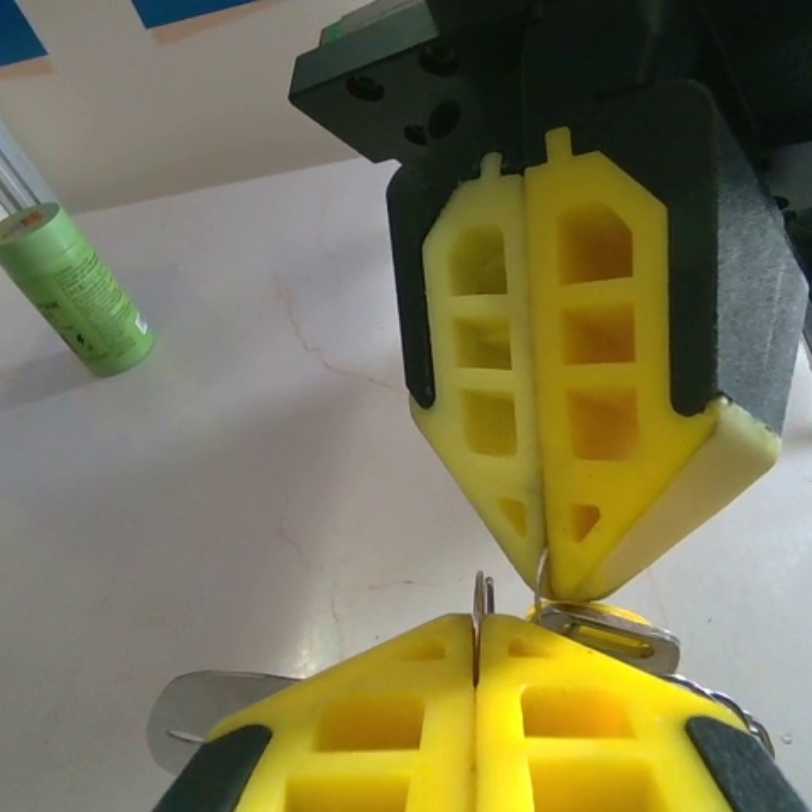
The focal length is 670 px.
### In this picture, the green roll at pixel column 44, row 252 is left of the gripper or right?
For the green roll at pixel column 44, row 252, it's left.

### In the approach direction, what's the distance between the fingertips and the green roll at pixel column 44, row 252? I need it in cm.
32.2 centimeters.

